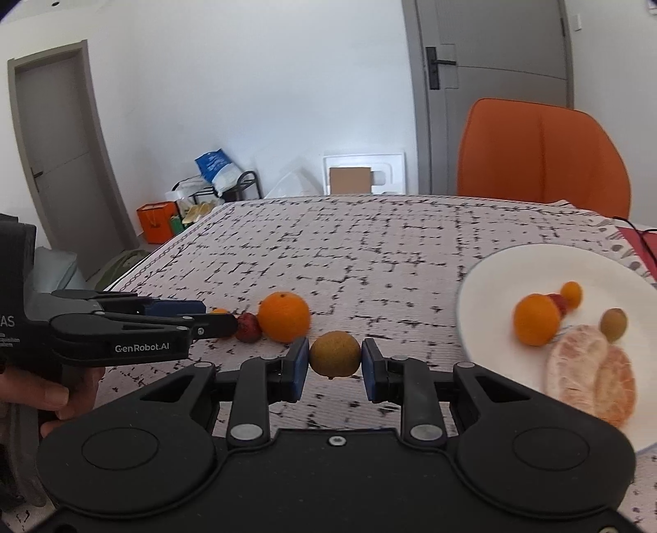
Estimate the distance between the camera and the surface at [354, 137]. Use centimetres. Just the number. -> 159.1
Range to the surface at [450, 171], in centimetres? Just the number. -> 152.6
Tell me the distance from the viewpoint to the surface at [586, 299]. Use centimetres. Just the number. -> 20.3
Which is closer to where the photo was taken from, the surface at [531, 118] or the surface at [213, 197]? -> surface at [531, 118]
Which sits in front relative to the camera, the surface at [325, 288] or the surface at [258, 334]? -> surface at [258, 334]
